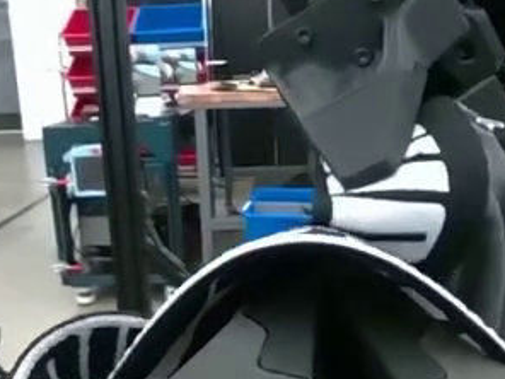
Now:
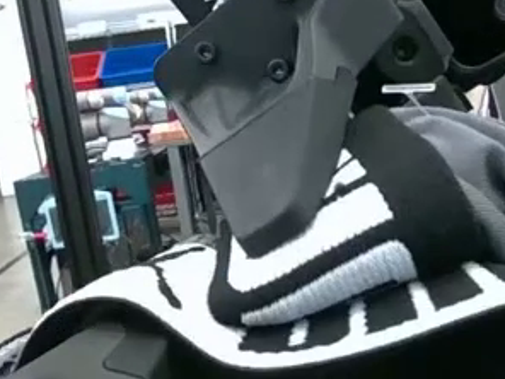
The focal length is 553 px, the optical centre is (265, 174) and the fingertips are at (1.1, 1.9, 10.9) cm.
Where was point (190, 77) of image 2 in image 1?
[287, 55]
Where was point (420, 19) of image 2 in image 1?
[482, 26]
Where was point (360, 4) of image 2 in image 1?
[437, 11]
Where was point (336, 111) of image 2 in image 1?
[413, 96]
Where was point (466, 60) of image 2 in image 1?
out of view
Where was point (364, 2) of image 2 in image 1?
[440, 10]
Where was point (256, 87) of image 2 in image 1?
[342, 69]
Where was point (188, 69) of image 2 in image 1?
[287, 48]
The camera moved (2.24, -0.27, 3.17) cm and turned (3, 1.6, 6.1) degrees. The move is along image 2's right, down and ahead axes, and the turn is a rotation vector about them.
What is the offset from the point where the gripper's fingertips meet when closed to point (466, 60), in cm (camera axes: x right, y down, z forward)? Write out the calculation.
Same point in image 1: out of view, so can't triangulate
Depth ≈ 15.6 cm
Right of the camera = (x - centre x) × depth / focal length = (466 - 265) × 15.6 / 553 = 5.7 cm
Down from the camera = (y - centre y) × depth / focal length = (60 - 174) × 15.6 / 553 = -3.2 cm
From the fingertips = (right, down, depth) - fingertips = (5.7, -3.2, 15.6) - (1.1, 1.9, 10.9) = (4.6, -5.1, 4.7) cm
Between the fingers? no
